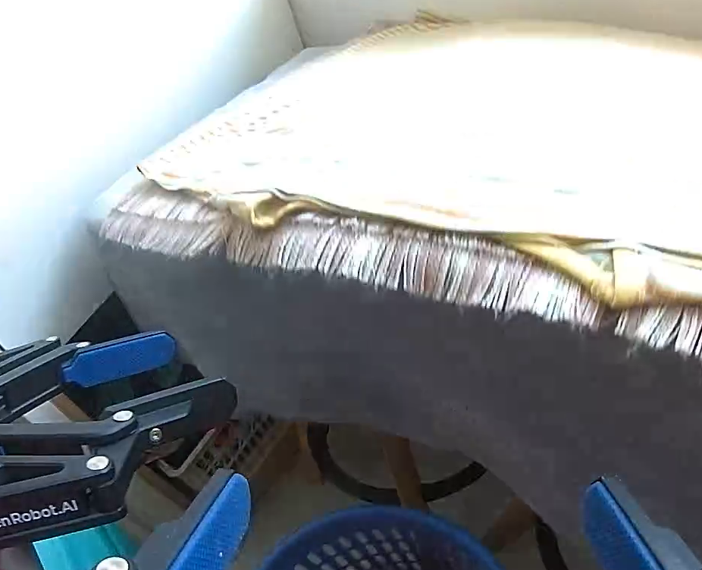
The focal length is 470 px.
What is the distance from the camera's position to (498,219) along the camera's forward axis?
0.169m

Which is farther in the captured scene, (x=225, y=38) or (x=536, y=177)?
(x=225, y=38)

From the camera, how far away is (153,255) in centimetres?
31.1

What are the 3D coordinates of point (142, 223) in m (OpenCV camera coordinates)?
(-0.163, -0.051, 0.337)

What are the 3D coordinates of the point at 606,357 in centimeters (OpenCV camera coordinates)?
(8.1, 2.2, 13.2)

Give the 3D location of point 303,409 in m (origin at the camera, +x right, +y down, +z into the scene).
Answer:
(-0.042, 0.106, 0.389)

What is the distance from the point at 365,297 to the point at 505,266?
0.194 feet

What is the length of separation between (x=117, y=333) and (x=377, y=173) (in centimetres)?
49.7

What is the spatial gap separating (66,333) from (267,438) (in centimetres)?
44.9

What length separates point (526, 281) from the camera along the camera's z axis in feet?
0.497

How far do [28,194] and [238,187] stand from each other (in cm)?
35.8

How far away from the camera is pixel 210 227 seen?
266 mm

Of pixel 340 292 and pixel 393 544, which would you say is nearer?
pixel 340 292

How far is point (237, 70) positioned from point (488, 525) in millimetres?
778

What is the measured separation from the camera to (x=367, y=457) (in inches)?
34.00

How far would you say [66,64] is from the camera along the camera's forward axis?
1.413 ft

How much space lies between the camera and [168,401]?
0.539ft

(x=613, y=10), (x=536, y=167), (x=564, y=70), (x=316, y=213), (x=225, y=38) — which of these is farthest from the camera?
(x=225, y=38)

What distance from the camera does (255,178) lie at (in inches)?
10.50

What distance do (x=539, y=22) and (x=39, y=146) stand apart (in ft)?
1.910

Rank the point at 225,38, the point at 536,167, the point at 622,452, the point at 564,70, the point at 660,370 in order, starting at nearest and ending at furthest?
the point at 660,370, the point at 622,452, the point at 536,167, the point at 564,70, the point at 225,38

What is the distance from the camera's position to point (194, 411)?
0.546ft

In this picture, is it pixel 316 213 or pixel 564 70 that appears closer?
pixel 316 213
